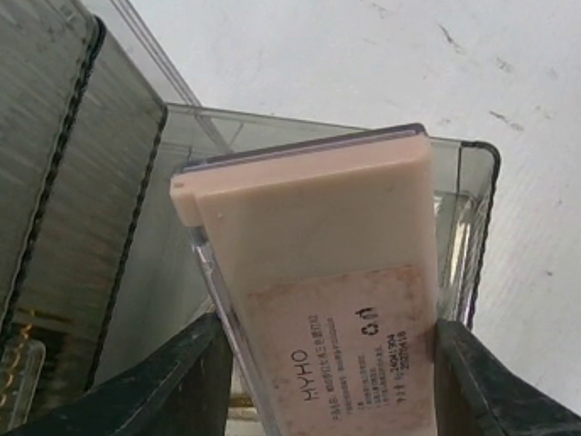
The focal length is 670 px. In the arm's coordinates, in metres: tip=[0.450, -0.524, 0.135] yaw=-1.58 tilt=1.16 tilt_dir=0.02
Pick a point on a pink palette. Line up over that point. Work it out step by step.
Pink palette: at (328, 237)
Spot straight below the gripper: (333, 334)
Gap right in the image ≈ 0.003 m
Gap up in the image ≈ 0.012 m
Image right, in the arm's axes = (cos(yaw), sin(yaw)) = (cos(-1.58), sin(-1.58)) = (-0.009, -1.000)
Image up, in the arm's axes = (-sin(yaw), cos(yaw)) = (1.000, -0.009)
Move = gap right · image right + gap up · image up = 0.003 · (-0.009, -1.000) + 0.012 · (1.000, -0.009) = (0.012, -0.003) m
New position = tip + move = (0.450, -0.524) + (0.012, -0.003) = (0.462, -0.527) m
Length of the move = √(0.012² + (-0.003)²) = 0.012 m
Already lined up (within 0.02 m)? 0.012 < 0.02, so yes
